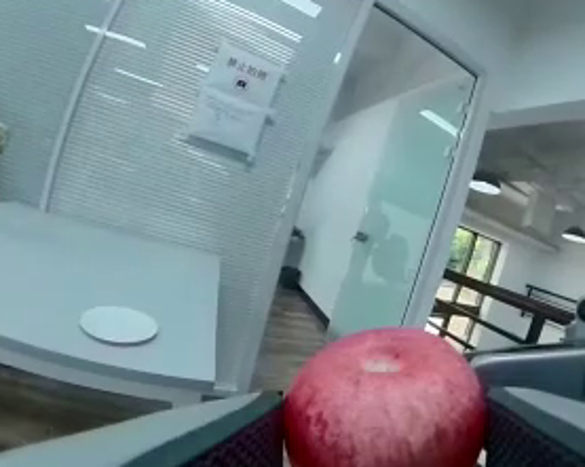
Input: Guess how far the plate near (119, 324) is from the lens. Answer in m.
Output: roughly 0.67 metres
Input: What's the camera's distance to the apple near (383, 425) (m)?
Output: roughly 0.07 metres
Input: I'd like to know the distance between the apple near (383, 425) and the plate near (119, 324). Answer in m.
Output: roughly 0.73 metres
